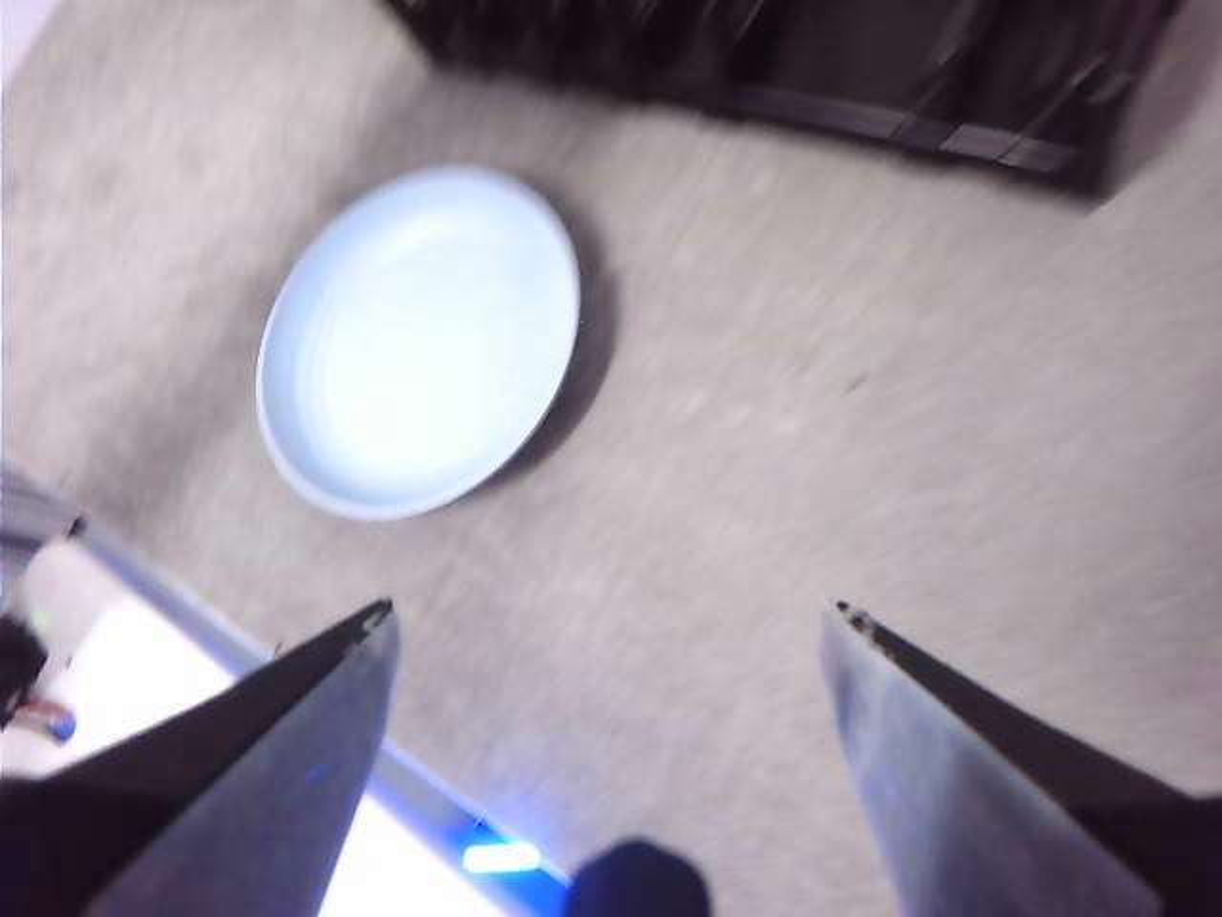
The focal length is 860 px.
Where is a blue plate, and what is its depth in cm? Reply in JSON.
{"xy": [421, 342], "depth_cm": 48.6}
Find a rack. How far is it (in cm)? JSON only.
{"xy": [800, 56], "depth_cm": 44.5}
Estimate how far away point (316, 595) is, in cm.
46.4
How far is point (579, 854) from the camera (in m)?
0.37
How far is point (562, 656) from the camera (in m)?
0.40
